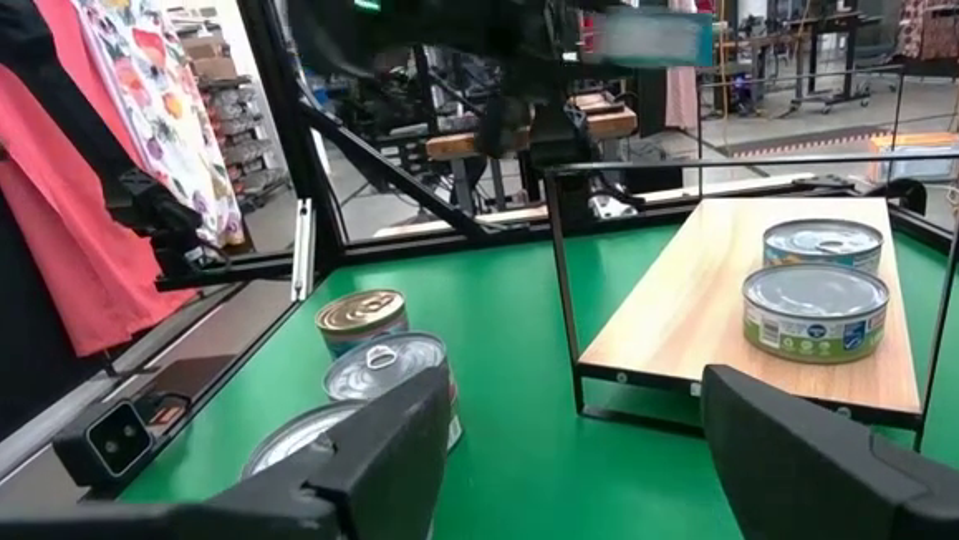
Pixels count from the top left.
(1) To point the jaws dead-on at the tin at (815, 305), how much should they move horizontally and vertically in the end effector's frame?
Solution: 167 mm right; 64 mm down
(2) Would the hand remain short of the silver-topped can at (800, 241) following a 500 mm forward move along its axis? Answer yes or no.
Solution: no
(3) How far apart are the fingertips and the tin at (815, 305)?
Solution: 275 mm
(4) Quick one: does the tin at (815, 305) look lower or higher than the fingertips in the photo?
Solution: higher
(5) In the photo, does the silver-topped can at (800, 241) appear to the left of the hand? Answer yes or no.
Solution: no
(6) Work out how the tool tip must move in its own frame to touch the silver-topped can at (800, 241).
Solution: 204 mm right; 50 mm down; 310 mm forward
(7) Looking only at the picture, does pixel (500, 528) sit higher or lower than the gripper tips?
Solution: lower
